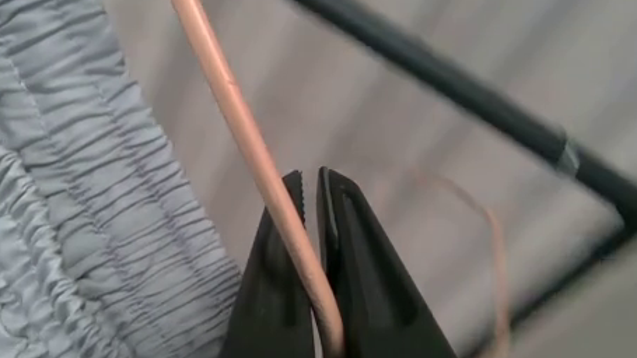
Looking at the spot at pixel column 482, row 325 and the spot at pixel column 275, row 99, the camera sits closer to the spot at pixel column 275, row 99.
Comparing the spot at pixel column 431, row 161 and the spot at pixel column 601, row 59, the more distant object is the spot at pixel column 431, row 161.
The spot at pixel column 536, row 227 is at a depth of 1005 millimetres.
